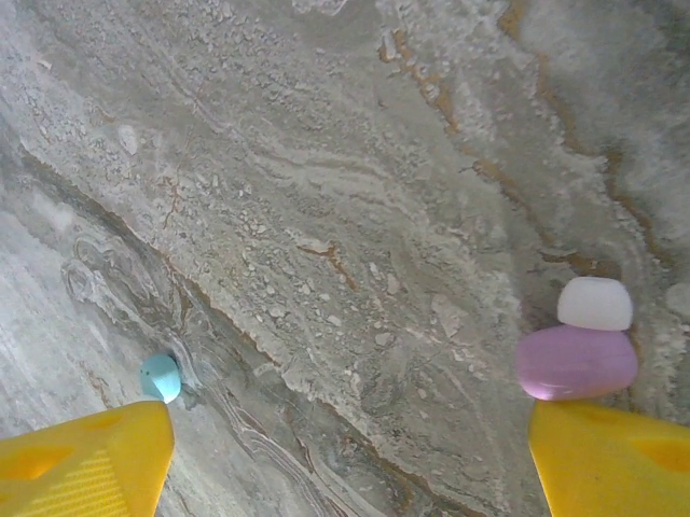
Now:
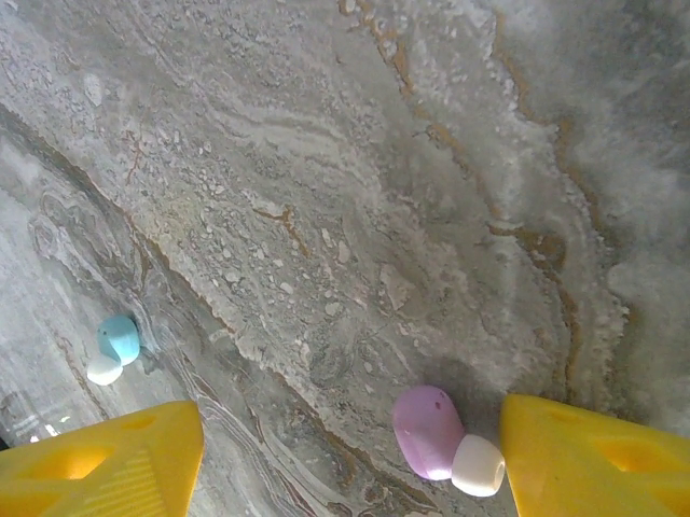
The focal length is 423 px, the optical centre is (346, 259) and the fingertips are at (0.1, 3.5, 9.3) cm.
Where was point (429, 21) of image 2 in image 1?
[471, 65]
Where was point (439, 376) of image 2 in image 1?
[496, 399]
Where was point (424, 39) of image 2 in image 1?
[467, 81]
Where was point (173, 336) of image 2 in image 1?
[215, 372]
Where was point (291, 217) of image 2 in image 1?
[337, 252]
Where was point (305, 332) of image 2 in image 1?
[355, 362]
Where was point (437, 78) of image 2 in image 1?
[482, 117]
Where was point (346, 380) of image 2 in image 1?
[399, 407]
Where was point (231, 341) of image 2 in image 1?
[277, 375]
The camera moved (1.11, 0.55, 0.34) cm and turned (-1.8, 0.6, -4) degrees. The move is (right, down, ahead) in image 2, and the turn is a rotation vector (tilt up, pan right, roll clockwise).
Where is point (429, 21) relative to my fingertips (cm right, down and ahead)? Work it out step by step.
Match in image 1: (471, 65)
Lens distortion: small
Corrected for the turn = (471, 65) rotated by (1.8, -0.6, 4) degrees = (482, 59)
Disparity in x = 482 − 429 = 53 px
Pixels from centre = 482 − 346 = 136 px
Depth = (focal length × move right − pixels from centre × move ahead) / disparity = (423 × 1.11 − 136 × 0.34) / 53 = (469.53 − 46.24) / 53 = 423.29 / 53 = 8.0 cm
Right of the camera = (x − centre x) × depth / focal length = (429 − 346) × 8.0 / 423 = 1.6 cm
Down from the camera = (y − centre y) × depth / focal length = (21 − 259) × 8.0 / 423 = -4.5 cm
From the fingertips = (right, down, depth) − fingertips = (1.6, -4.5, 8.0) − (0.1, 3.5, 9.3) = (1.5, -8.0, -1.3) cm
Would the fingertips close on that exact spot? no
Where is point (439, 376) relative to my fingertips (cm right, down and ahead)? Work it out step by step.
Match in image 1: (496, 399)
Lens distortion: small
Corrected for the turn = (496, 399) rotated by (1.8, -0.6, 4) degrees = (480, 394)
Disparity in x = 480 − 439 = 41 px
Pixels from centre = 480 − 346 = 134 px
Depth = (focal length × move right − pixels from centre × move ahead) / disparity = (423 × 1.11 − 134 × 0.34) / 41 = (469.53 − 45.56) / 41 = 423.97 / 41 = 10.3 cm
Right of the camera = (x − centre x) × depth / focal length = (439 − 346) × 10.3 / 423 = 2.3 cm
Down from the camera = (y − centre y) × depth / focal length = (376 − 259) × 10.3 / 423 = 2.8 cm
From the fingertips = (right, down, depth) − fingertips = (2.3, 2.8, 10.3) − (0.1, 3.5, 9.3) = (2.2, -0.7, 1.0) cm
Would the fingertips close on that exact spot? maybe
